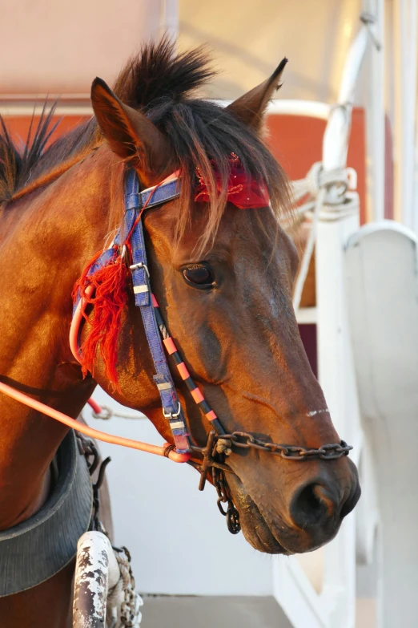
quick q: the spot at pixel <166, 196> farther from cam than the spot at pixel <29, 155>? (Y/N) N
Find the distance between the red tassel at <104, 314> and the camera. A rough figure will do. 1.3m or so.
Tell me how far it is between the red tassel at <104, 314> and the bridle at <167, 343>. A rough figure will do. I'd say 0.1m.
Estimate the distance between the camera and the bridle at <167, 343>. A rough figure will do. Depth: 1.3m.
